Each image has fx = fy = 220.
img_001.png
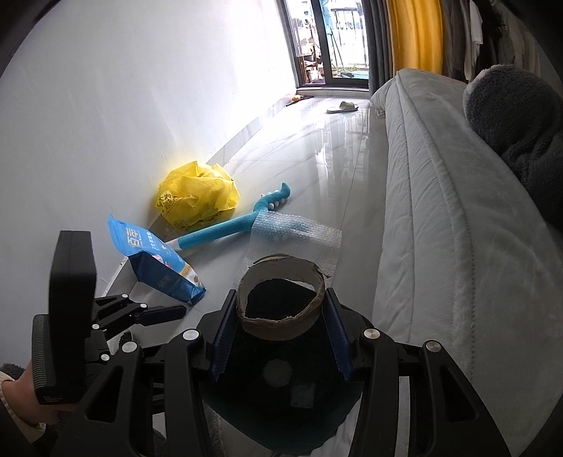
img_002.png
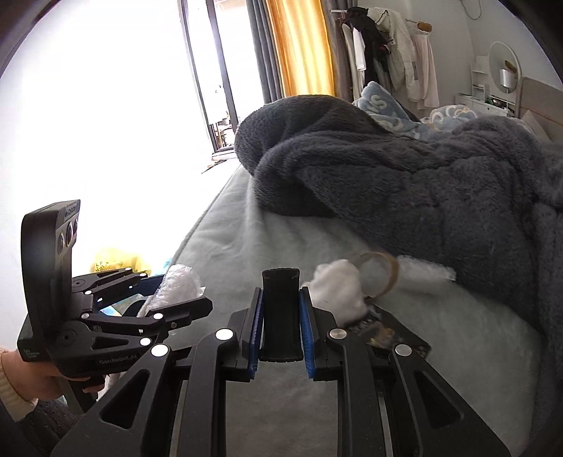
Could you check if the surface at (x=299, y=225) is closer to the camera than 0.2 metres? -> no
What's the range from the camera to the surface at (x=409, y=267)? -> approx. 0.18 metres
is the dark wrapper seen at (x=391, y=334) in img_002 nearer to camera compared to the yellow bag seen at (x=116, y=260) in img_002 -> yes
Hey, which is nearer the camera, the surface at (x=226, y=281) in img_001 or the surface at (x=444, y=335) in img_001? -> the surface at (x=444, y=335) in img_001
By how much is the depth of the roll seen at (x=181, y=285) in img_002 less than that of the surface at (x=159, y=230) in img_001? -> 0.64 metres
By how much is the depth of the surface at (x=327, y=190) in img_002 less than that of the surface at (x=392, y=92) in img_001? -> 0.44 metres
